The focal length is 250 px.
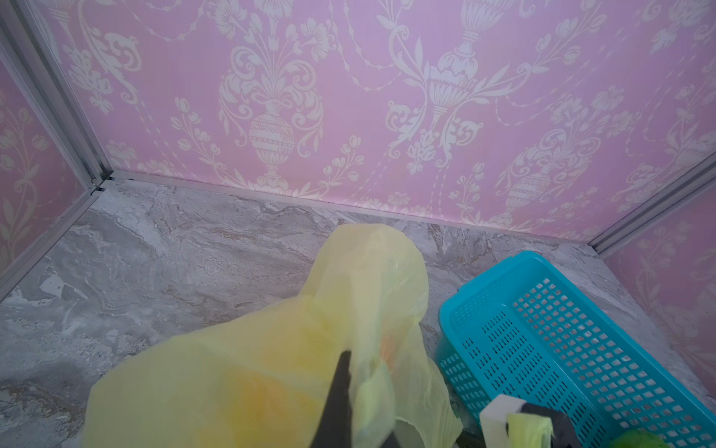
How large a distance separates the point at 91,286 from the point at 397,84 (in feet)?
1.686

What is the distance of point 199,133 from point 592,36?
0.642 meters

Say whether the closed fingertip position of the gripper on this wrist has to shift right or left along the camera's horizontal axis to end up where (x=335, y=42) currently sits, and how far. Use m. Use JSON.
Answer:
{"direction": "left", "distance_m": 0.028}

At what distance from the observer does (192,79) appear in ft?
1.283

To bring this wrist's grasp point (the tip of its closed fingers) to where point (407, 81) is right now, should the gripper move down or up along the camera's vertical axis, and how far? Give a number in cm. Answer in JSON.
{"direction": "up", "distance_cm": 25.7}

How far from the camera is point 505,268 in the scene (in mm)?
391

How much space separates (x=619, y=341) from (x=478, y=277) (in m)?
0.218

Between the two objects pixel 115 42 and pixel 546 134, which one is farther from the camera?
pixel 546 134

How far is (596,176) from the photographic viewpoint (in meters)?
0.542

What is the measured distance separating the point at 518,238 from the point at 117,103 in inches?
33.55

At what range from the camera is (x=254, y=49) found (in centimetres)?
36.7

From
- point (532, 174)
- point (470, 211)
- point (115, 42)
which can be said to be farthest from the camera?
point (470, 211)

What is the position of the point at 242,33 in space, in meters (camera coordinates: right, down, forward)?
(-0.159, -0.245, 0.352)

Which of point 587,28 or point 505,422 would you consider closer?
point 505,422

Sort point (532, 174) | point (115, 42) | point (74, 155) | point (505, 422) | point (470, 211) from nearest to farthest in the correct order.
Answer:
point (505, 422) → point (115, 42) → point (74, 155) → point (532, 174) → point (470, 211)

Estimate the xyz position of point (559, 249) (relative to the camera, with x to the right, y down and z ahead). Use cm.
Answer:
(51.8, 7.0, 63.5)

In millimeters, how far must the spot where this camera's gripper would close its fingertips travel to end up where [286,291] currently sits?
326

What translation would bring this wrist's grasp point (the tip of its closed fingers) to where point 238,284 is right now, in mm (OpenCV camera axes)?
(-178, 42, 291)

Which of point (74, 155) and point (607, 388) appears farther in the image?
point (74, 155)

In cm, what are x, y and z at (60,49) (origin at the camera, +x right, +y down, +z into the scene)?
(-42.3, -22.8, 36.0)

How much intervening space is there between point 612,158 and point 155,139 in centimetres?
89.2

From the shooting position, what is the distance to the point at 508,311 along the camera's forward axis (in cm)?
46.5

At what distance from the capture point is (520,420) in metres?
0.158

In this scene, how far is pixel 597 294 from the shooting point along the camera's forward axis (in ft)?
1.830

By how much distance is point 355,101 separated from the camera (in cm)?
42.0

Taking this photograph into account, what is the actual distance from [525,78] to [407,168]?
231 millimetres

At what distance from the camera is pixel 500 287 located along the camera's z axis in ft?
1.394
